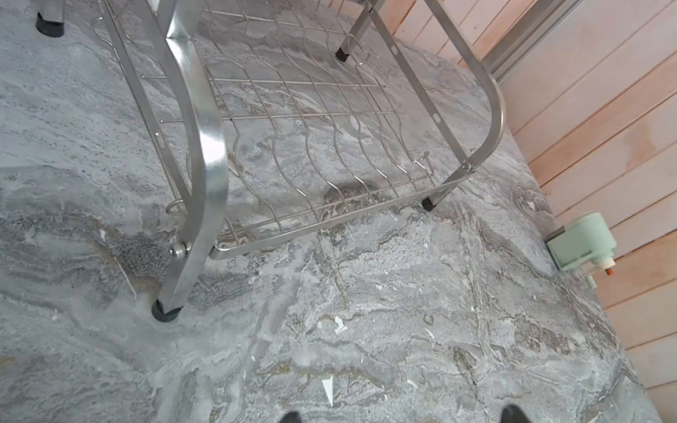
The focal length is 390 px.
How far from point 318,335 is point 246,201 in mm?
122

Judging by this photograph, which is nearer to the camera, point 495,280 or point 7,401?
point 7,401

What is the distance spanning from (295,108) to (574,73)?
1.957 feet

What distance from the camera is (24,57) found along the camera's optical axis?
320mm

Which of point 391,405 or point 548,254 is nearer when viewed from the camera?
point 391,405

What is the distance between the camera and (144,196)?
31.2 cm

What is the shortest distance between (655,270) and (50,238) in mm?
791

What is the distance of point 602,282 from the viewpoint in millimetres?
660

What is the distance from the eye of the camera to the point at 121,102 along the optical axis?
13.39 inches

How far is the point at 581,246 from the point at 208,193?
567 mm

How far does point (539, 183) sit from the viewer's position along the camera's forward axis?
29.96 inches

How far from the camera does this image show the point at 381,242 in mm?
411

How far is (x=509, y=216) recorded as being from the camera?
22.79 inches

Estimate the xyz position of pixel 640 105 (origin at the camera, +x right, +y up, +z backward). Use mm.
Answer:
(538, 176, -613)

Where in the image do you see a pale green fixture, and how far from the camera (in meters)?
(582, 246), 0.547 meters

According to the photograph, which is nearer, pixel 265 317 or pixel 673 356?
pixel 265 317

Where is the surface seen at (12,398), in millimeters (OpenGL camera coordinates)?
(-160, -88, -227)

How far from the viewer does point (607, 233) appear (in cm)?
53.4
